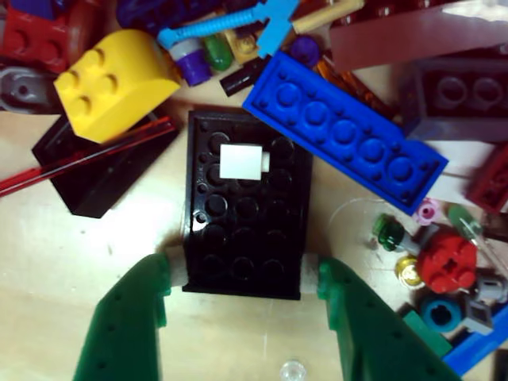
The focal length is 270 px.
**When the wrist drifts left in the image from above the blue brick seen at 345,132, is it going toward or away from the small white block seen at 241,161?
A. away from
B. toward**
B

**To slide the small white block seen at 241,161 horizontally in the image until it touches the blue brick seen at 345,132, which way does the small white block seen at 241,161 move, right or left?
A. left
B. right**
B

